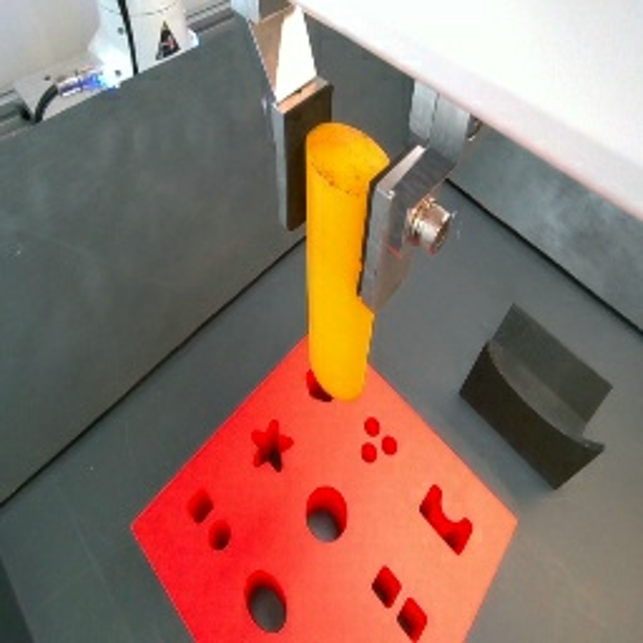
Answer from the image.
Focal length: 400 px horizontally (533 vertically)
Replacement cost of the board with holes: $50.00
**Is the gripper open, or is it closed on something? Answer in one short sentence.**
The gripper is closed on an object held between its jaws.

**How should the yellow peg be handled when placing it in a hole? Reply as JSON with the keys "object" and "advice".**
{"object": "yellow peg", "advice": "Hold it firmly, line it up with a matching hole, and lower it gently without forcing it."}

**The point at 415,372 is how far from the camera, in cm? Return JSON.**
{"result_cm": 45}

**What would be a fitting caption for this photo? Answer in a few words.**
Robot peg insertion task

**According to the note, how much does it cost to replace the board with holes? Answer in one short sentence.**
Replacing the board costs $50.00.

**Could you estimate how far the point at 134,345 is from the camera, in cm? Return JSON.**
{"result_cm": 41}

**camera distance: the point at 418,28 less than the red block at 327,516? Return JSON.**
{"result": true}

